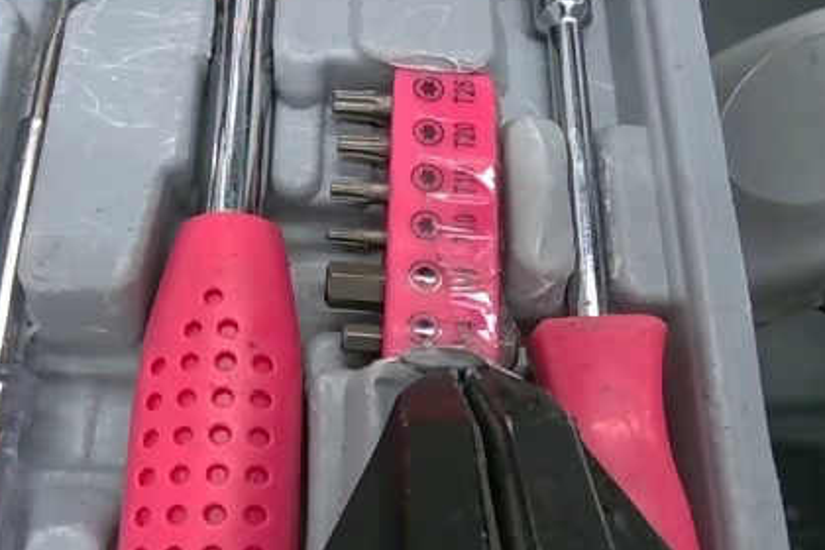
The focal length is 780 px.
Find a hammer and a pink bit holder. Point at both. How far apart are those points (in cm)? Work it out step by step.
Hammer: pixel (209, 495), depth ~ 9.0 cm
Pink bit holder: pixel (433, 199), depth ~ 10.9 cm
Difference across the image ~ 4.6 cm
Depth difference = 10.9 - 9.0 = 1.9 cm
Total distance = sqrt(difference across the image**2 + depth difference**2) = sqrt(4.6**2 + 1.9**2) = 5.0 cm
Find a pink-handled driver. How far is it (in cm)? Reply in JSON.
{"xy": [615, 385], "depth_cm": 10.2}
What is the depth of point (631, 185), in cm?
12.0
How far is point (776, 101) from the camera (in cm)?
24.8
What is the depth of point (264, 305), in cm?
10.0
